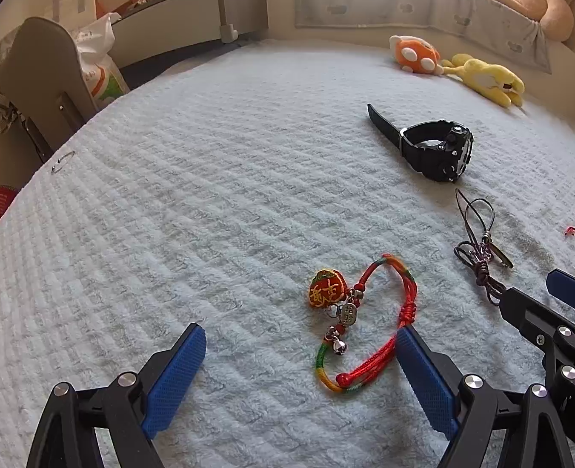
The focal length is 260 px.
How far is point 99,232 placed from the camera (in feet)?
0.576

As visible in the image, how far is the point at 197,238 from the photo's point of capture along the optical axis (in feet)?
0.533

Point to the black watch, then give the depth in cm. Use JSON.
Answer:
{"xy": [436, 150], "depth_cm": 18.0}

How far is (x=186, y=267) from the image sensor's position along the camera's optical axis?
14.7cm

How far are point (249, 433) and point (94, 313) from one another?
0.120 m

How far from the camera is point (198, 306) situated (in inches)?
5.11

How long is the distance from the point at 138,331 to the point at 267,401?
0.081m

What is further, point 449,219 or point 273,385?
point 449,219

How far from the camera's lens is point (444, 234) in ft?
0.510

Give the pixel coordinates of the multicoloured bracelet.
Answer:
(363, 324)

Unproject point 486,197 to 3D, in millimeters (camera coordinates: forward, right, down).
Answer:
(177, 171, -36)

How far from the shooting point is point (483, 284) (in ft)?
0.403

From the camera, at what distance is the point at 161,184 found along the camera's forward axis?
0.207 metres

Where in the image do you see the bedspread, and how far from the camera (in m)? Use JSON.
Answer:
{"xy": [173, 226], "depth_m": 0.172}

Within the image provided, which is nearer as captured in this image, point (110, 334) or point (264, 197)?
point (110, 334)

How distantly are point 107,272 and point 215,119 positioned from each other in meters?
0.221

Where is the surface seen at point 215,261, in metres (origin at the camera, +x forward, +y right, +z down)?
(0.149, -0.043, 0.016)

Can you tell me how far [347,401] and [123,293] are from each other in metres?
0.140

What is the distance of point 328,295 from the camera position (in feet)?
0.395

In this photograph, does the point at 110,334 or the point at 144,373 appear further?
the point at 110,334
